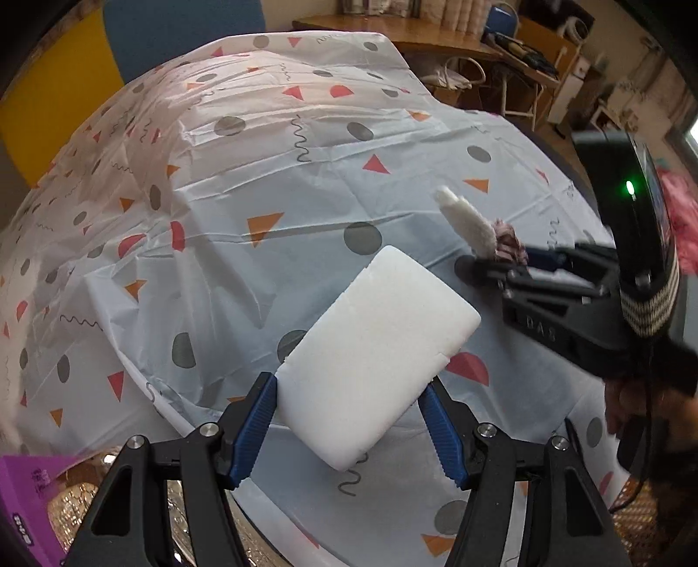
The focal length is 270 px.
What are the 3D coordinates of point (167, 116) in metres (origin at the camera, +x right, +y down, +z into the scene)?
(-0.218, -0.230, 0.210)

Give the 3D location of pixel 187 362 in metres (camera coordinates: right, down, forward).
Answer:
(-0.119, 0.044, 0.171)

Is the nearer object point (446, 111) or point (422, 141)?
point (422, 141)

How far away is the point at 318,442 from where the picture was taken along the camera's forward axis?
0.352ft

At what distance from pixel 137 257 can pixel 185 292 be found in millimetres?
92

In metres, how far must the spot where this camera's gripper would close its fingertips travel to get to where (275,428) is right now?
0.080

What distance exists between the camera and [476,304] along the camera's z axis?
0.658 feet

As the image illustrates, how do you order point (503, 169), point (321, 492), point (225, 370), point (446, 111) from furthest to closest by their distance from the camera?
point (446, 111)
point (503, 169)
point (225, 370)
point (321, 492)

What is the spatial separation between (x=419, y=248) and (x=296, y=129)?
0.566ft

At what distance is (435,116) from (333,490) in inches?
16.83

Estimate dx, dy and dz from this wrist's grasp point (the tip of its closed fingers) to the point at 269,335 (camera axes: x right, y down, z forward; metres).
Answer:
(-0.056, -0.012, 0.057)

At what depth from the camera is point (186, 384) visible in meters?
0.165

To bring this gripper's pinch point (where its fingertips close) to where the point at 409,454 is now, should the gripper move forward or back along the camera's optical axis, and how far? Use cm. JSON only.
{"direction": "forward", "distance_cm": 3.2}

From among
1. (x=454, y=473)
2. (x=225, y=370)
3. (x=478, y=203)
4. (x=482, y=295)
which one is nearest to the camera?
(x=454, y=473)

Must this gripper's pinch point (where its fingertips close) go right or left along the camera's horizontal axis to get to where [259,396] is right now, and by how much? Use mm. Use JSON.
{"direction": "left", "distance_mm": 33}

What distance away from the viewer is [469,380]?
0.180 m

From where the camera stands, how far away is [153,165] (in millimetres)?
233

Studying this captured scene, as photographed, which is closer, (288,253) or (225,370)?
(225,370)

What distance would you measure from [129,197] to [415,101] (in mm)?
440

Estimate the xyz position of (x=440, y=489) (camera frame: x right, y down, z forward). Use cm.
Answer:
(6.8, 13.4, 15.1)

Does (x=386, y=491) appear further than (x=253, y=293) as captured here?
No

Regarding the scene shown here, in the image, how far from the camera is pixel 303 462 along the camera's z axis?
15.9 centimetres

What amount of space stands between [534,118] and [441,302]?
1.857m

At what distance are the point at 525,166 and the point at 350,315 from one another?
13.25 inches

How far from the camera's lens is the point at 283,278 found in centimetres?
20.1

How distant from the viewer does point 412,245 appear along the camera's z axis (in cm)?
21.5

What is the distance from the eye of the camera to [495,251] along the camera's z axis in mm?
169
